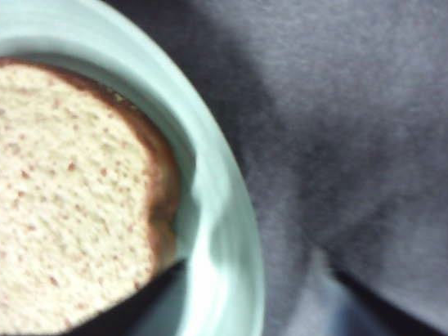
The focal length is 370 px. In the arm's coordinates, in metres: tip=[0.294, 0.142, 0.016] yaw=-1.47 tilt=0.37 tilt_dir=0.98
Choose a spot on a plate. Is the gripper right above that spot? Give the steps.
Plate: at (206, 331)
Spot straight below the gripper: (255, 266)
Gap right in the image ≈ -0.020 m
Gap up in the image ≈ -0.030 m
Image right, in the arm's axes = (cos(yaw), sin(yaw)) = (cos(-1.47), sin(-1.47)) = (0.101, -0.995)
Image up, in the arm's axes = (-sin(yaw), cos(yaw)) = (0.995, 0.101)
Move = gap right · image right + gap up · image up = -0.020 · (0.101, -0.995) + (-0.030) · (0.995, 0.101) = (-0.032, 0.017) m
New position = tip + move = (0.294, 0.142) + (-0.032, 0.017) = (0.262, 0.159) m
Distance to move = √((-0.032)² + 0.017²) = 0.036 m
Lined up (within 0.02 m)? 0.036 ≥ 0.02, so no
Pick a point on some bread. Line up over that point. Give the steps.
Bread: at (84, 179)
Spot straight below the gripper: (255, 266)
Gap right in the image ≈ -0.057 m
Gap up in the image ≈ 0.031 m
Image right, in the arm's axes = (cos(yaw), sin(yaw)) = (cos(-1.47), sin(-1.47)) = (0.101, -0.995)
Image up, in the arm's axes = (-sin(yaw), cos(yaw)) = (0.995, 0.101)
Move = gap right · image right + gap up · image up = -0.057 · (0.101, -0.995) + 0.031 · (0.995, 0.101) = (0.025, 0.060) m
New position = tip + move = (0.294, 0.142) + (0.025, 0.060) = (0.319, 0.202) m
Distance to move = √(0.025² + 0.060²) = 0.065 m
Lined up before the move (within 0.02 m)? 0.065 ≥ 0.02, so no
